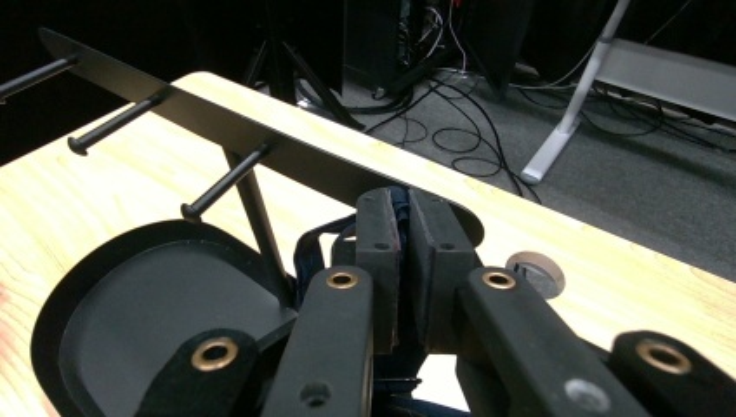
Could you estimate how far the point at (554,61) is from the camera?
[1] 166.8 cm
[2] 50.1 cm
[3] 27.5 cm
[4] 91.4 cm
1
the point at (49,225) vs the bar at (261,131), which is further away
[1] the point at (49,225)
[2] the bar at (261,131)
1
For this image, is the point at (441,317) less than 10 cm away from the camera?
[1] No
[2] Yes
2
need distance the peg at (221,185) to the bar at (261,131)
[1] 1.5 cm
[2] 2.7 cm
2
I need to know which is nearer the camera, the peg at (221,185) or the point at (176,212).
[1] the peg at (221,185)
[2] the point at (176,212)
1
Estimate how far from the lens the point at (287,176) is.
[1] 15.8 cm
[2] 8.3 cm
1
